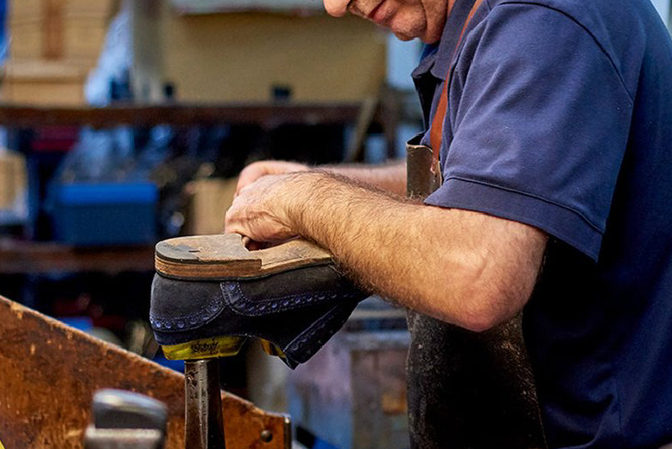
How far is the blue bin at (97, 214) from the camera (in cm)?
354.7
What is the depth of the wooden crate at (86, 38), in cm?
420.3
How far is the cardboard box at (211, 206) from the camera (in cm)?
355.9
